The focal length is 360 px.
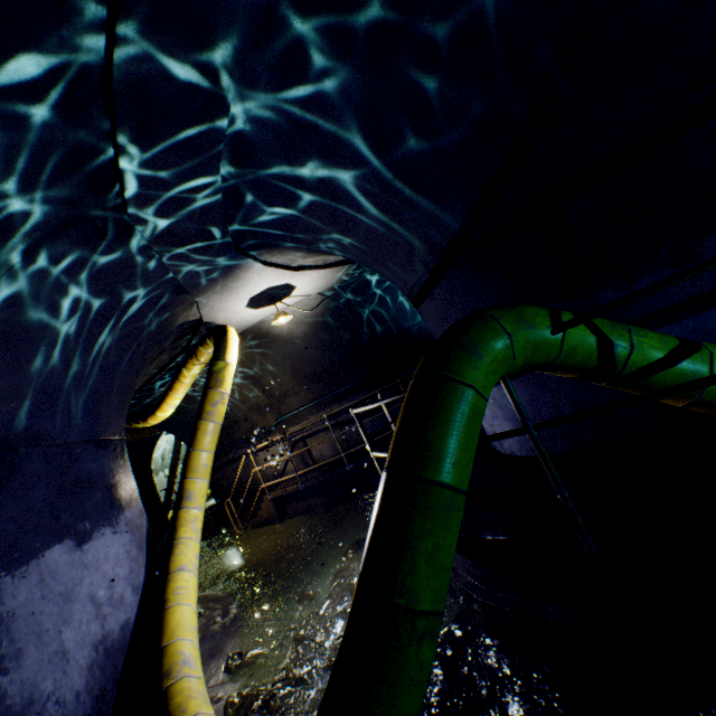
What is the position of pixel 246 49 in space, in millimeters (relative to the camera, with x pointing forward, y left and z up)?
(2385, 742, 2053)

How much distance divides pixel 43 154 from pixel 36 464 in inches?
107

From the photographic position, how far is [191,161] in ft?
10.00

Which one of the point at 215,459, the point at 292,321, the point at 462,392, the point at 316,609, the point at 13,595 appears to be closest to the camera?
the point at 462,392

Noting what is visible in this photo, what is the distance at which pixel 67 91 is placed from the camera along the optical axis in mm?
2195

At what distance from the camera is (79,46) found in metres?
2.04

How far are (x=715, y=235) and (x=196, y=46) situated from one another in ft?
12.2

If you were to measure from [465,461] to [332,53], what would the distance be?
9.63 feet

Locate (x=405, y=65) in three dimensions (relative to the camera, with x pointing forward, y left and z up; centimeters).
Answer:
(269, -36, 220)

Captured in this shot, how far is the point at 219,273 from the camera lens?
5117 mm

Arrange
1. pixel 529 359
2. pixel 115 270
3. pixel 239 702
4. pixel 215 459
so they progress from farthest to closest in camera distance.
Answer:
pixel 215 459, pixel 115 270, pixel 239 702, pixel 529 359

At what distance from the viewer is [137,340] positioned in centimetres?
516

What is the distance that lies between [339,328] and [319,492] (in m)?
4.05

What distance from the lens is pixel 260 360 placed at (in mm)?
9477

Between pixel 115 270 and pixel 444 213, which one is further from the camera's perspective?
pixel 115 270

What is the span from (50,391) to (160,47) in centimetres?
334

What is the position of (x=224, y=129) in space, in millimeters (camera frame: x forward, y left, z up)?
(2889, 1079, 1846)

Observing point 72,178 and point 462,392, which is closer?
point 462,392

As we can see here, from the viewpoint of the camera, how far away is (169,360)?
8.13 metres

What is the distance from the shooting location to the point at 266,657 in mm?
3963

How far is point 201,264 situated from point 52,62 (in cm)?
272

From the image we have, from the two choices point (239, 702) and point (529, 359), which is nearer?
point (529, 359)

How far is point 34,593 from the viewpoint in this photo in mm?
2826
